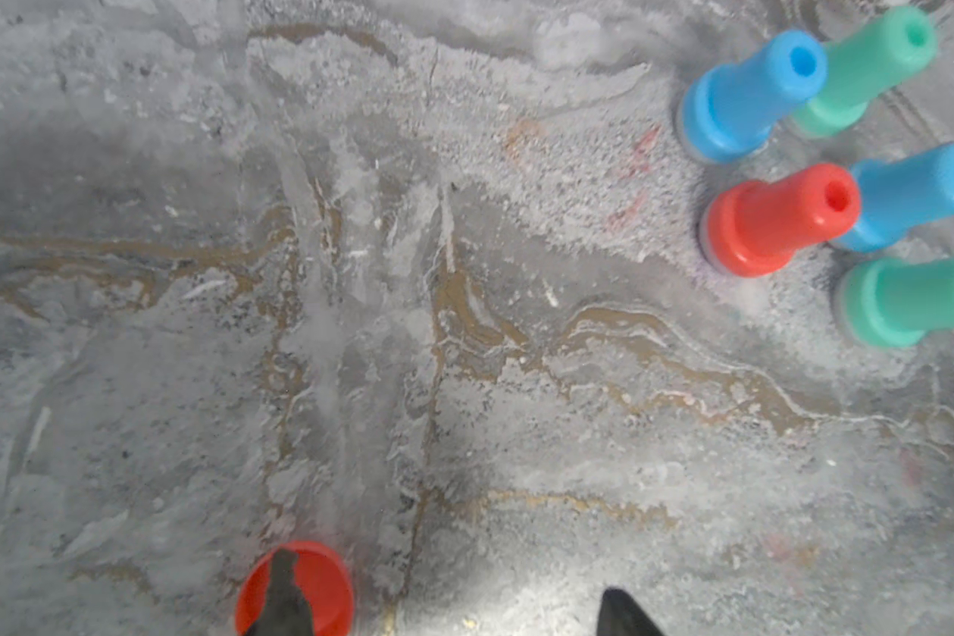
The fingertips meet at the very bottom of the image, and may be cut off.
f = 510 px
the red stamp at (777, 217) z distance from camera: 133 millimeters.
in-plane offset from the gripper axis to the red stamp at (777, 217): Right 84 millimeters, then up 53 millimeters.
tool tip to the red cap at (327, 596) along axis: 17 millimeters.
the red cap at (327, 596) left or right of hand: Left.
